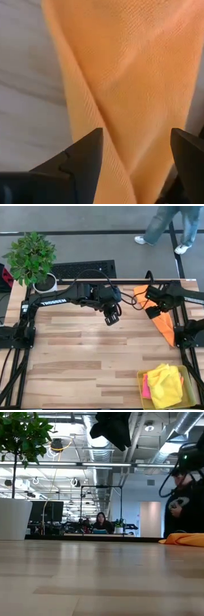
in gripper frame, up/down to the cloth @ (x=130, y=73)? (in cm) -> That's 2.2 cm up, gripper frame.
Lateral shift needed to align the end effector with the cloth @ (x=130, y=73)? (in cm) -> It comes to 0.1 cm left.
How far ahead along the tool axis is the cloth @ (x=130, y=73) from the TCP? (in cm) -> 6.9 cm from the fingertips.
